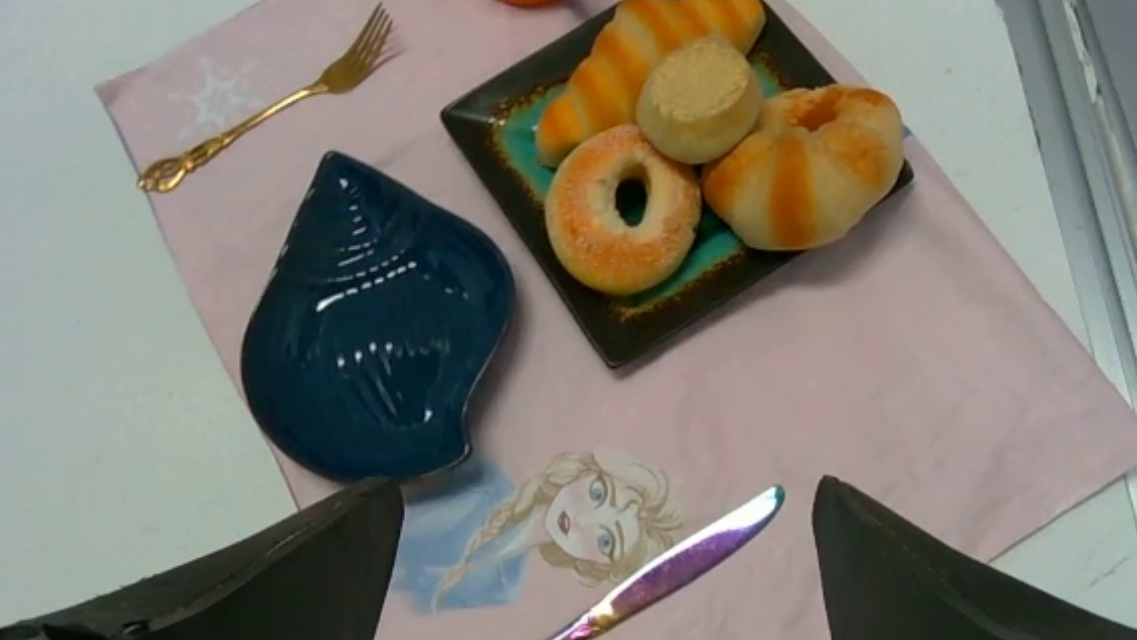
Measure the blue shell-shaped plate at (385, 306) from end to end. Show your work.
Real span: about 16.6 cm
Opposite edges: (322, 474), (438, 206)
Span in the image = sqrt((438 - 322)^2 + (474 - 206)^2) = 292 px
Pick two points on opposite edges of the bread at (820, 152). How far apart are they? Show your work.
Real span: about 10.8 cm
Opposite edges: (738, 235), (880, 93)
Span in the image = sqrt((880 - 738)^2 + (235 - 93)^2) = 201 px
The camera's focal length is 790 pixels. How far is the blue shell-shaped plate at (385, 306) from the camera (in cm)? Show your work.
Distance from the camera = focal length * real span / span in the image = 790 * 16.6 / 292 = 44.9 cm
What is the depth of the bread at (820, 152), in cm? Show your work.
Distance from the camera = focal length * real span / span in the image = 790 * 10.8 / 201 = 42.4 cm
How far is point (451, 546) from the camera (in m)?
0.430
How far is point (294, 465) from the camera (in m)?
0.452
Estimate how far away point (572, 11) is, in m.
0.519
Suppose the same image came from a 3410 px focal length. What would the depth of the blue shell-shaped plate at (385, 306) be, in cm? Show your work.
Distance from the camera = focal length * real span / span in the image = 3410 * 16.6 / 292 = 193.9 cm
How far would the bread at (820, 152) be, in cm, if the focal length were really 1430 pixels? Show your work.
Distance from the camera = focal length * real span / span in the image = 1430 * 10.8 / 201 = 76.8 cm
